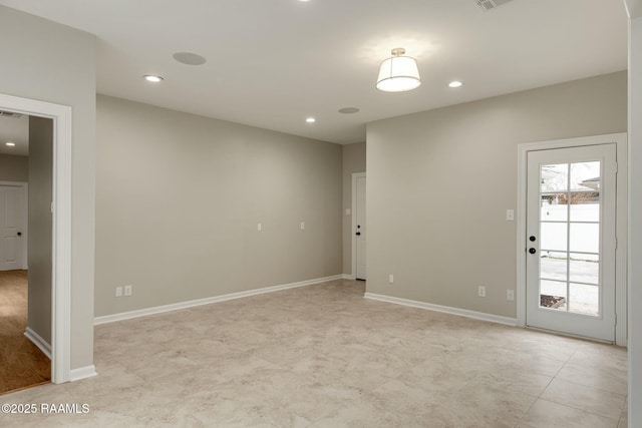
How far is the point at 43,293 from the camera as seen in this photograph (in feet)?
11.7

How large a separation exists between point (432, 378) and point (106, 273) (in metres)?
3.93

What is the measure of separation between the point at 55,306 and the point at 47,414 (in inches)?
30.3

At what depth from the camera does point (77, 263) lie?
2.94 m

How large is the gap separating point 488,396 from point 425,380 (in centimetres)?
46

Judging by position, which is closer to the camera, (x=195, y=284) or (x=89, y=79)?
(x=89, y=79)

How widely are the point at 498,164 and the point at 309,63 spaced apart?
264 centimetres

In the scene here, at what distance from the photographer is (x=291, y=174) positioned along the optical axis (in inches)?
267

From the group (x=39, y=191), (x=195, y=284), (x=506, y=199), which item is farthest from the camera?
(x=195, y=284)

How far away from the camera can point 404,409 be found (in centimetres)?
252

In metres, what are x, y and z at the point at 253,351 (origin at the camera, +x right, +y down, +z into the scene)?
(-0.66, 1.33, 3.59)

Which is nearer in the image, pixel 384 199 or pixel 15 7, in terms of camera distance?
pixel 15 7

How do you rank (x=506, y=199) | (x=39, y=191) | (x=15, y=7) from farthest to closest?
(x=506, y=199) > (x=39, y=191) > (x=15, y=7)

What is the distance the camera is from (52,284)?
283 centimetres

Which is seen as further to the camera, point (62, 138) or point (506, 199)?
point (506, 199)

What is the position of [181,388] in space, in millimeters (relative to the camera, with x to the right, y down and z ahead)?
(-1060, 1323, 2811)

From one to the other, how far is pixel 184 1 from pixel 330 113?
3.01m

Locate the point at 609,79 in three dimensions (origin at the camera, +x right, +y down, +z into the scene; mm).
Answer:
(2992, -1395, 3848)

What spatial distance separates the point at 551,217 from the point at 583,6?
2324 mm

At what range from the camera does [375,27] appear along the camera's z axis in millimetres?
2938

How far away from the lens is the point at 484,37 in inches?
122

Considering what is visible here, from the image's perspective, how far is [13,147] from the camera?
782 centimetres

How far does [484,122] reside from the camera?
4.69m
